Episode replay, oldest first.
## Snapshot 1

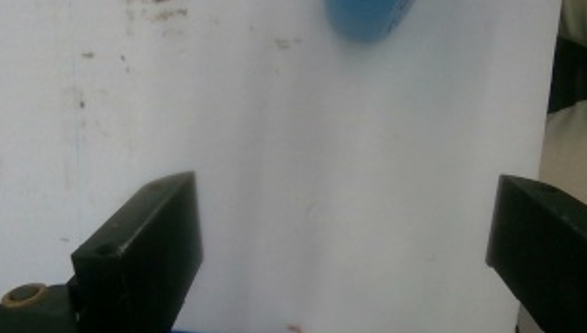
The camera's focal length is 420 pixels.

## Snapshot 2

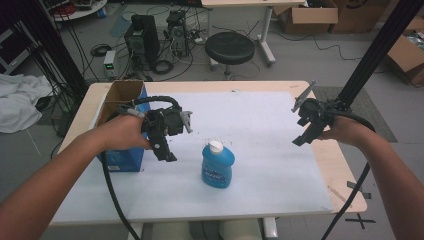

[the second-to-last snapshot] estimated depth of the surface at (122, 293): 7 cm
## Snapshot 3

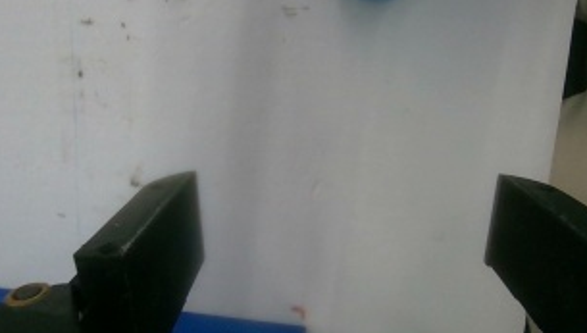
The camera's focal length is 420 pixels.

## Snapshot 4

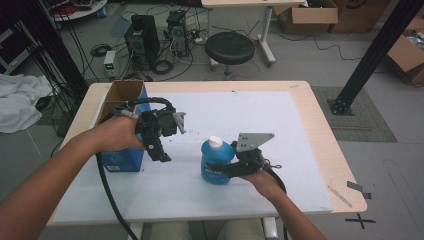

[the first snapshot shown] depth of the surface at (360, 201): 27 cm
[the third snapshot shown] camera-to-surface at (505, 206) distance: 9 cm
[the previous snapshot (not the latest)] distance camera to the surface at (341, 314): 27 cm
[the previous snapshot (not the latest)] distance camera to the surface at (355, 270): 26 cm
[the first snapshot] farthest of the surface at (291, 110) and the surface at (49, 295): the surface at (291, 110)
